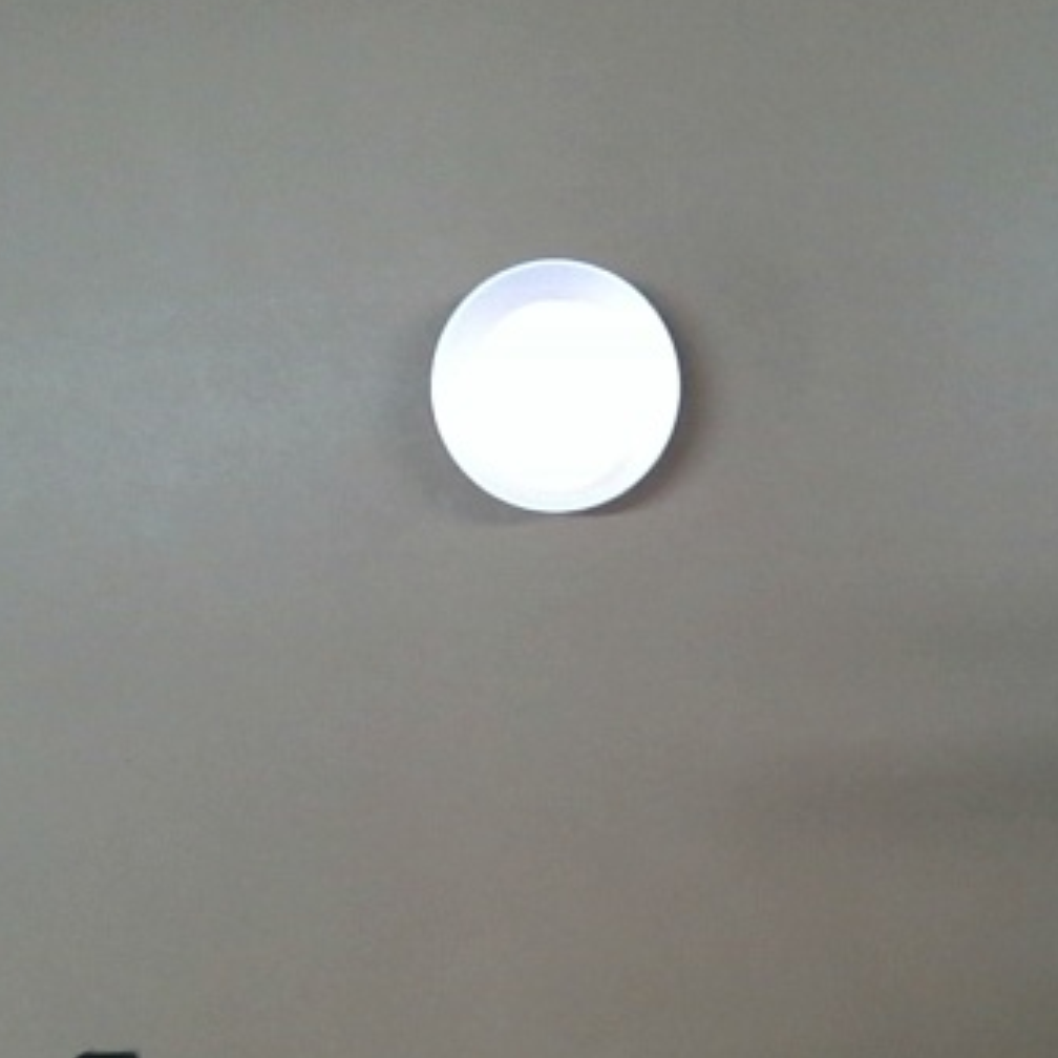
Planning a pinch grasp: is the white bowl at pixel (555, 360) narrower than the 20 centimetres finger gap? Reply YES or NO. YES.
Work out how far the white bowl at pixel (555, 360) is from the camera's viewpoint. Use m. 0.623 metres.
